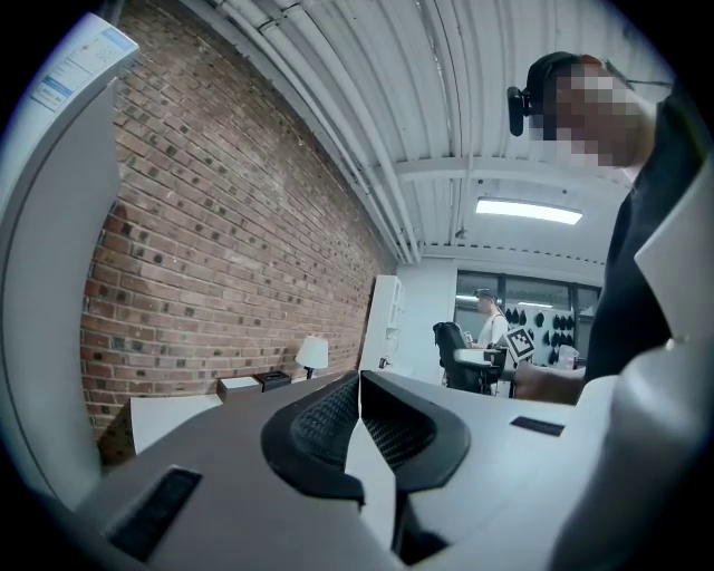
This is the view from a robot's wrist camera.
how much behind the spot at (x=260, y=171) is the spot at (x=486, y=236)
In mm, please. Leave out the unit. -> 1686
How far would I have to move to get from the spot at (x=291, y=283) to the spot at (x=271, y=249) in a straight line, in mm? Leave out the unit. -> 270
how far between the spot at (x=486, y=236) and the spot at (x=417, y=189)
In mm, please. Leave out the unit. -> 1644
